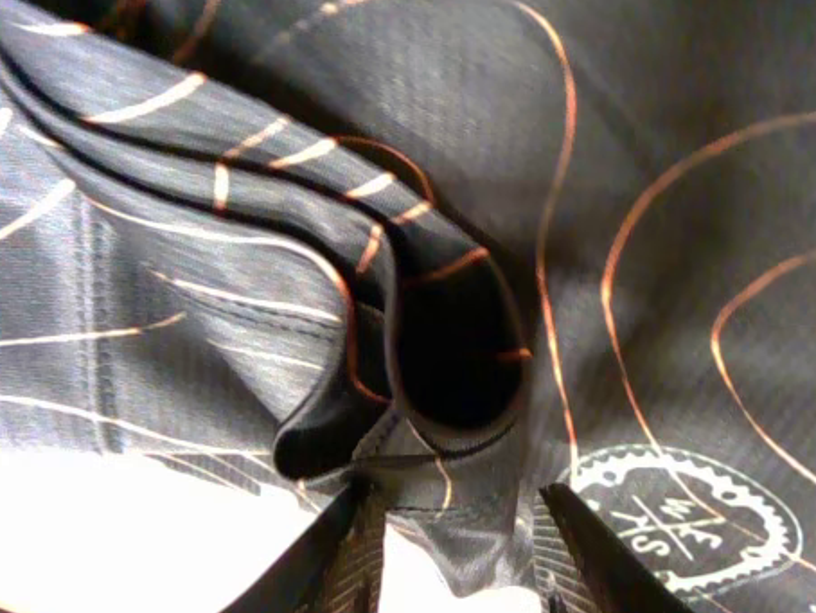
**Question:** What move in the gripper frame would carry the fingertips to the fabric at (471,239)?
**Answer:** Right: 0.2 cm, up: 4.1 cm, forward: 1.7 cm

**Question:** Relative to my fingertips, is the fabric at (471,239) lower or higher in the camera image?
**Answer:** Higher

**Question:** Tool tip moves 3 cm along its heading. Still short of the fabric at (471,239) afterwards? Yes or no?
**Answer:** No

